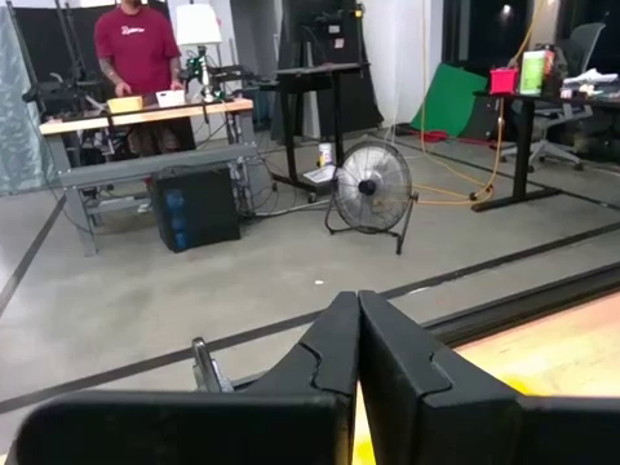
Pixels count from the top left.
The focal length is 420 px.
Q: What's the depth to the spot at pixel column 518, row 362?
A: about 32.4 cm
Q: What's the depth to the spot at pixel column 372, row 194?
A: about 232.0 cm
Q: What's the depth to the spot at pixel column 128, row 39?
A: about 247.1 cm
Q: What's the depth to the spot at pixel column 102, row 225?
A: about 308.7 cm
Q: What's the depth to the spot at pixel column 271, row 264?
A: about 231.9 cm
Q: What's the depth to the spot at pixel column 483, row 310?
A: about 37.3 cm
